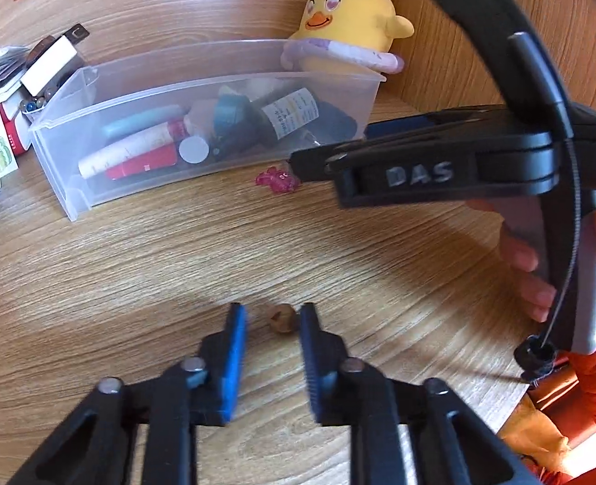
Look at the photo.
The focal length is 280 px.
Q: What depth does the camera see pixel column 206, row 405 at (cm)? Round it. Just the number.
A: 6
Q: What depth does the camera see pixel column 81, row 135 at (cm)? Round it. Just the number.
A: 12
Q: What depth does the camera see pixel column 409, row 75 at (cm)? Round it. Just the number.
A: 34
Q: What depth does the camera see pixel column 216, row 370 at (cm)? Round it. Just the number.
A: 7
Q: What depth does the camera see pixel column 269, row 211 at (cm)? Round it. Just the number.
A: 18
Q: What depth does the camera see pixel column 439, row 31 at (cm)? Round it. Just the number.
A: 26
